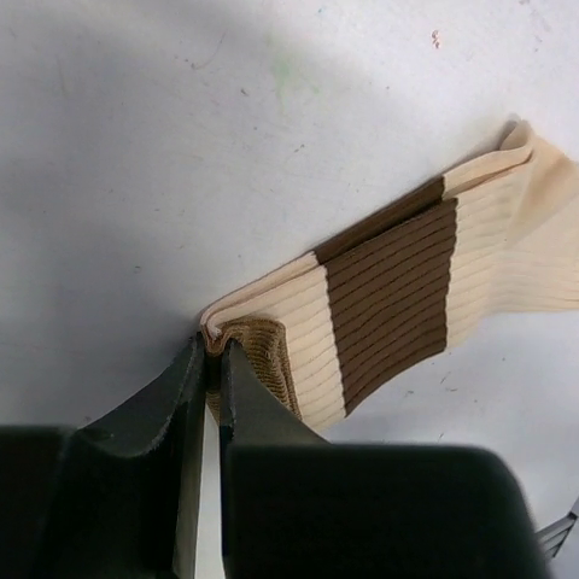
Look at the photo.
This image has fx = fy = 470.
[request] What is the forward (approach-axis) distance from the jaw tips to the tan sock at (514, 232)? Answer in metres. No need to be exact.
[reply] 0.08 m.
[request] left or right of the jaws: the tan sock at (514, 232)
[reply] Right.
